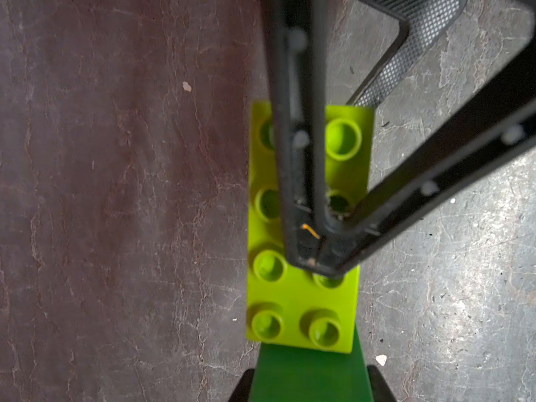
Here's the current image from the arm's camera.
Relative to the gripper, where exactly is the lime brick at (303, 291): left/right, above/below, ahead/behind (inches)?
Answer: left by 0.1 inches, up by 1.3 inches, forward by 0.1 inches
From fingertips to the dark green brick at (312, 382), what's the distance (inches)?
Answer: 0.8 inches
